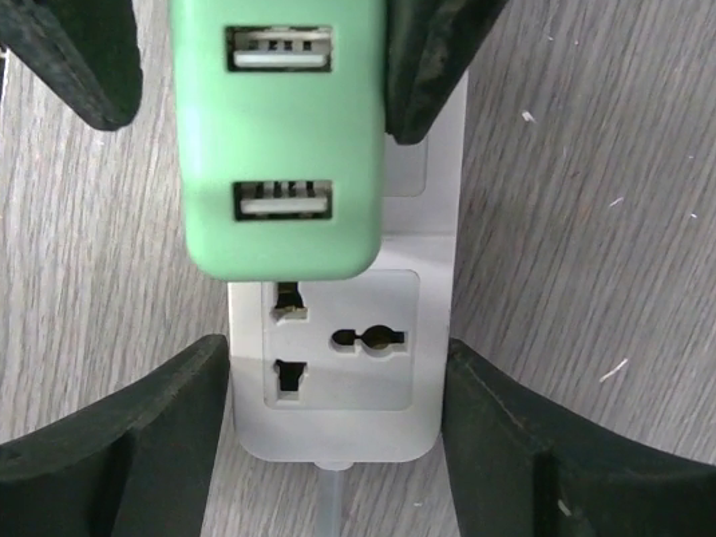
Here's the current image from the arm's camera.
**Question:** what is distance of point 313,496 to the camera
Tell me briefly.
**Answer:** The camera is separated from point 313,496 by 17.4 cm.

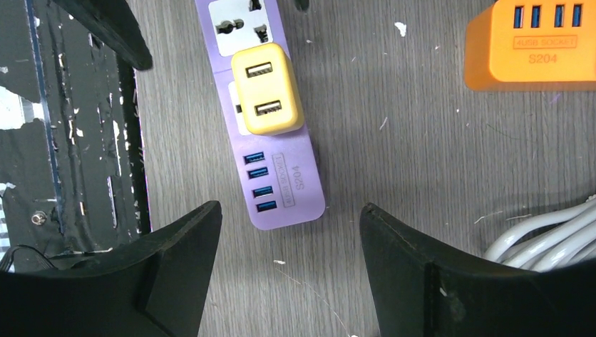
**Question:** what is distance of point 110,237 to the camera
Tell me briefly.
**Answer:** The camera is separated from point 110,237 by 23.1 cm.

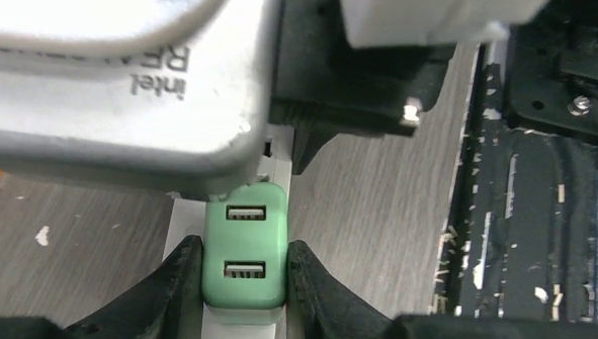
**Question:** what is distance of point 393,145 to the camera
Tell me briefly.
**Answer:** The camera is separated from point 393,145 by 24.8 cm.

